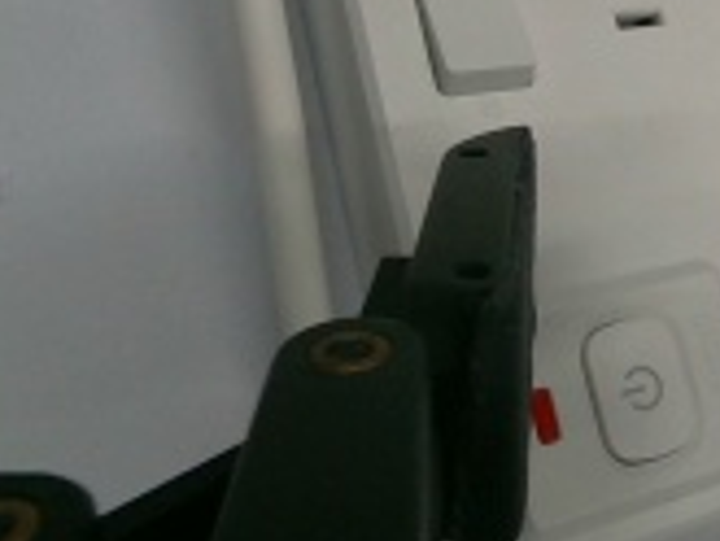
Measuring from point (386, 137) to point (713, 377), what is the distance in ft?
0.17

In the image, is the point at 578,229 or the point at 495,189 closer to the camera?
the point at 495,189

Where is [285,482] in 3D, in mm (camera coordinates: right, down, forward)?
(-4, 14, 65)

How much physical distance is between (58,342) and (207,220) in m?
0.02

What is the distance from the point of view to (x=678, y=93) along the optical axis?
0.427ft

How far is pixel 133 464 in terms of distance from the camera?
0.13 meters

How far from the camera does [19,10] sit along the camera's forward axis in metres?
0.14

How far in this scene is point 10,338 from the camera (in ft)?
0.44

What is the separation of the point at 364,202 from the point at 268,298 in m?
0.02

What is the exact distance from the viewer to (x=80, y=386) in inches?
5.28

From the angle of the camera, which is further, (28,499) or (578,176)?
(578,176)

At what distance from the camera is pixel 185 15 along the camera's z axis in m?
0.15

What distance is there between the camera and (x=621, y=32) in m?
0.13

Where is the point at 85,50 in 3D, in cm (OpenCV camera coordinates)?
(-3.8, -3.1, 14.3)

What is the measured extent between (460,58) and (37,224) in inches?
2.37

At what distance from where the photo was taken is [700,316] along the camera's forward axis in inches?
4.79

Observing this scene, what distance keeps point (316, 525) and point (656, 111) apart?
9.0 cm

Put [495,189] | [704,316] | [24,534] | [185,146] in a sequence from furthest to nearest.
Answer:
[185,146]
[704,316]
[495,189]
[24,534]

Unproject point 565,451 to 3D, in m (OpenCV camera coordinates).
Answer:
(0.025, 0.022, 0.115)

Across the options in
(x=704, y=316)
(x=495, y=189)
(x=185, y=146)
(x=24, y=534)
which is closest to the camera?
(x=24, y=534)

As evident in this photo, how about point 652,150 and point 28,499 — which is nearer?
point 28,499

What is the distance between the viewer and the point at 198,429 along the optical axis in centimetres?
13.5

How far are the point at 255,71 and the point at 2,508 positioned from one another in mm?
74
